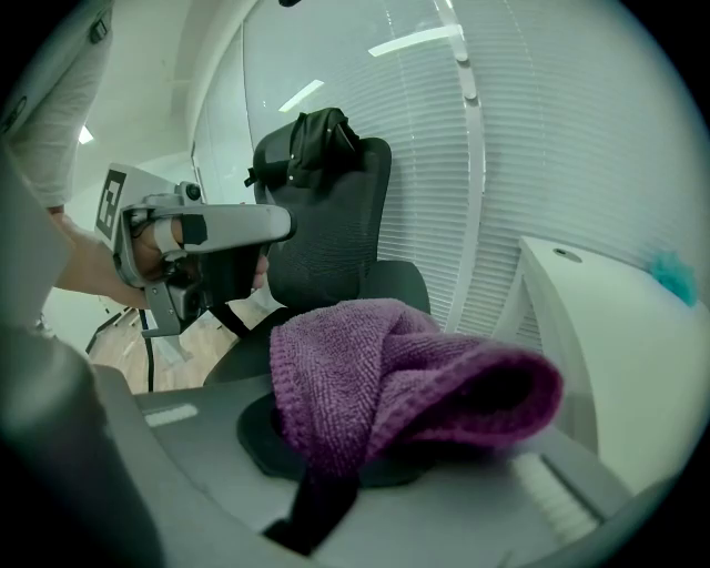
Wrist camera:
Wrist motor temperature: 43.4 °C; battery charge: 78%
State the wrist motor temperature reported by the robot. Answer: The wrist motor temperature is 43.4 °C.
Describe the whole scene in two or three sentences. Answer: A purple cloth is held up close to the camera in what looks like an office, with a black chair behind it that has a black bag or similar item over its backrest. On the left, a person's arm reaches in with a hand-held gripper device that carries a black-and-white square marker. Behind the chair is a glass partition with horizontal blinds, and a white surface with something teal on it stands to the right.
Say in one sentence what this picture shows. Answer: The picture shows a fisheye view of a purple cloth in front of a black office chair, with a person holding a gripper device on the left.
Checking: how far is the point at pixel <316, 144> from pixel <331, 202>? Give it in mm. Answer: ~174 mm
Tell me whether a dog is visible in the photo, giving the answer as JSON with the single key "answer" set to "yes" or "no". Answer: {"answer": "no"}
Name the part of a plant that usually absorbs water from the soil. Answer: The roots usually absorb water from the soil.
